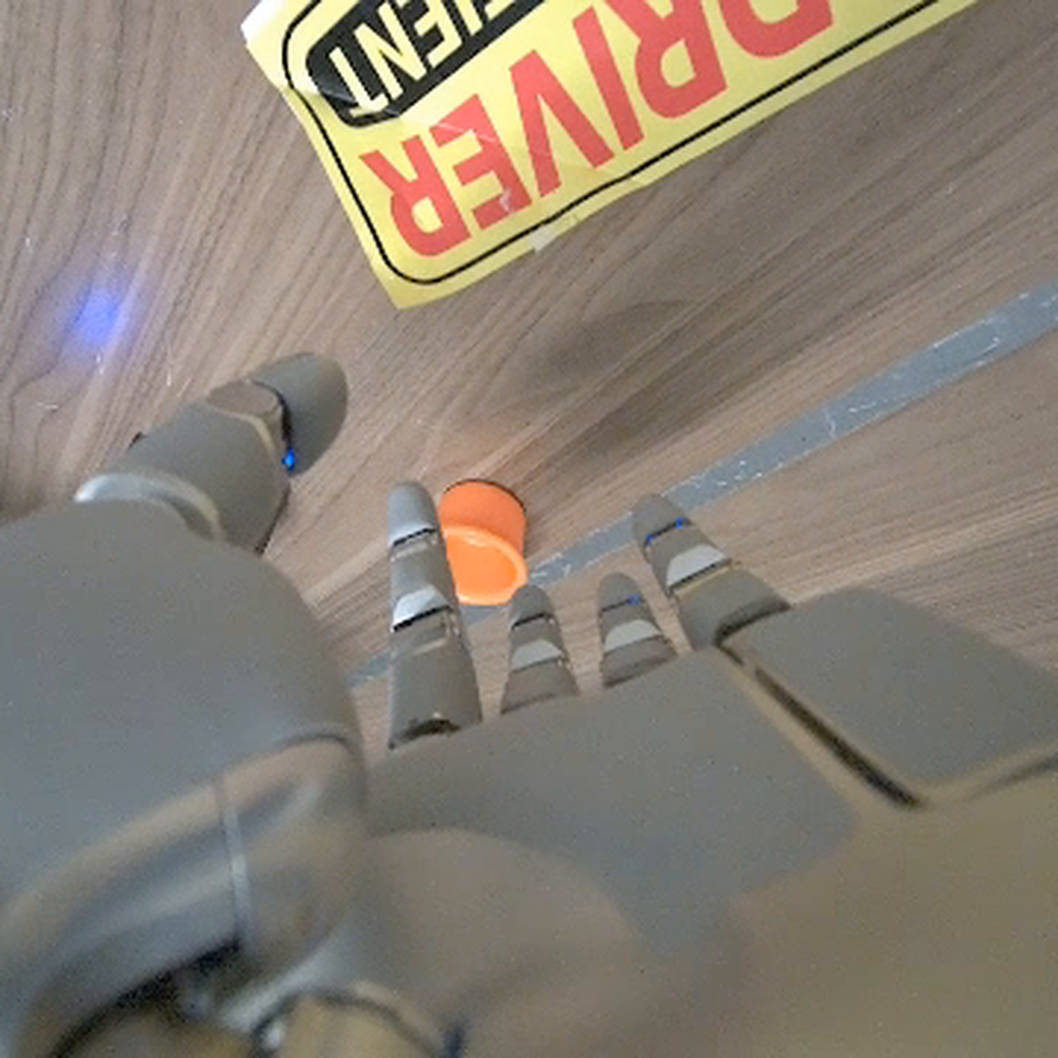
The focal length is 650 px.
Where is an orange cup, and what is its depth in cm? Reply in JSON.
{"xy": [480, 512], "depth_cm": 32.5}
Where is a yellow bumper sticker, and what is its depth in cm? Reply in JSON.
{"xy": [495, 113], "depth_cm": 21.5}
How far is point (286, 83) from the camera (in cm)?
22.1
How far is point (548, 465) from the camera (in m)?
0.32
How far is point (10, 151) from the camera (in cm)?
26.5
